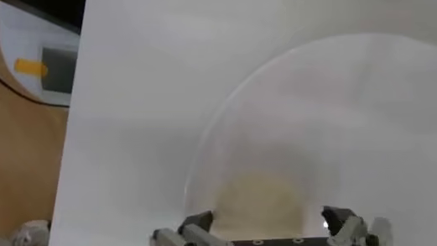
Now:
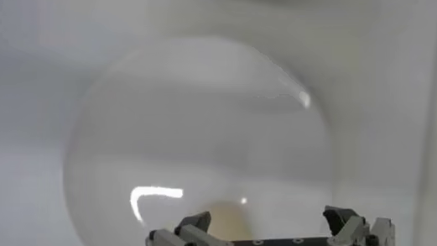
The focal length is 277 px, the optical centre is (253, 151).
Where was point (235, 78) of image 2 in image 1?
[403, 94]
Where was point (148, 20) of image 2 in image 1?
[287, 22]
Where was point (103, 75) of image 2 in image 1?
[232, 93]
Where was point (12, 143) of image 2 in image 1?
[127, 176]
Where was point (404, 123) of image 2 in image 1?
out of view
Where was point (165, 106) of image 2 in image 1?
[308, 131]
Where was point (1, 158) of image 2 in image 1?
[116, 192]
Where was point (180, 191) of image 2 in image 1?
hidden
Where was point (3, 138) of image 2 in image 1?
[119, 170]
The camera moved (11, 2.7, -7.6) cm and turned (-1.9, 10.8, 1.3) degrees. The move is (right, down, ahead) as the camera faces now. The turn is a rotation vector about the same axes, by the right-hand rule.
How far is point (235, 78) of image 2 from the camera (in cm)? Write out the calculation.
Same point in image 1: (403, 94)
Lens distortion: small
Without the rotation = (403, 94) rotated by (1.9, -10.8, -1.3) degrees = (341, 87)
Disparity in x = 341 - 235 = 106 px
Pixels from centre = 341 - 253 = 88 px
Depth = (focal length × move right - pixels from centre × move ahead) / disparity = (277 × 11 - 88 × (-7.6)) / 106 = (3047 - (-668.8)) / 106 = 3715.8 / 106 = 35.1 cm
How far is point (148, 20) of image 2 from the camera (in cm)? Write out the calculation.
Same point in image 1: (287, 22)
Lens distortion: small
Without the rotation = (287, 22) rotated by (1.9, -10.8, -1.3) degrees = (232, 11)
Disparity in x = 232 - 148 = 84 px
Pixels from centre = 232 - 253 = -21 px
Depth = (focal length × move right - pixels from centre × move ahead) / disparity = (277 × 11 - (-21) × (-7.6)) / 84 = (3047 - 159.6) / 84 = 2887.4 / 84 = 34.4 cm
